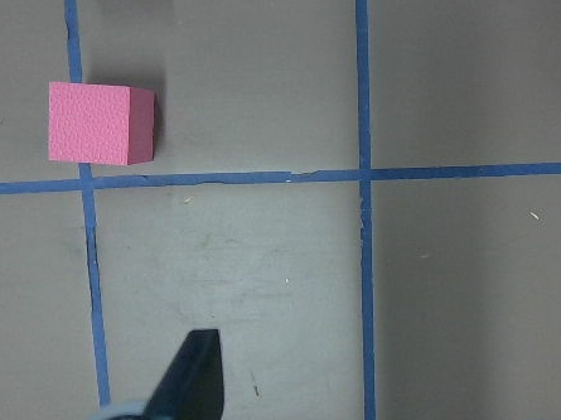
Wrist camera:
Tell me: right or left, which direction moves the gripper away from the pinkish-red block at (x=100, y=122)?
Options: left | right
right

which vertical way in the frame should the gripper move to line up with the pinkish-red block at (x=100, y=122)?
Options: down | up
up

Would the gripper's fingertips be short of the pinkish-red block at (x=100, y=122) after a 21 in push forward?
Options: No | Yes
No

